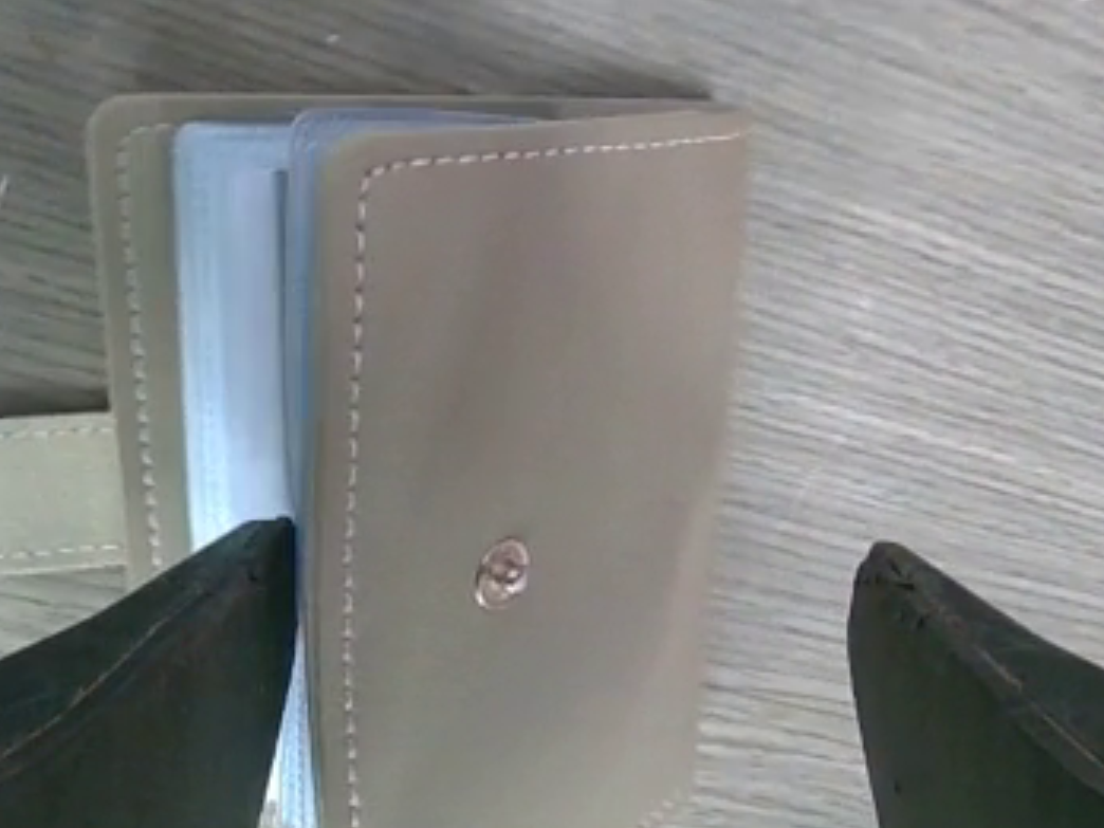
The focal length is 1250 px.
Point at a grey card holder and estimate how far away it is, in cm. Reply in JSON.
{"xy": [493, 369], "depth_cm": 14.0}
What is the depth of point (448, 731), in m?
0.15
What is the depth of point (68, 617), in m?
0.17
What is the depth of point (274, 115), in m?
0.16
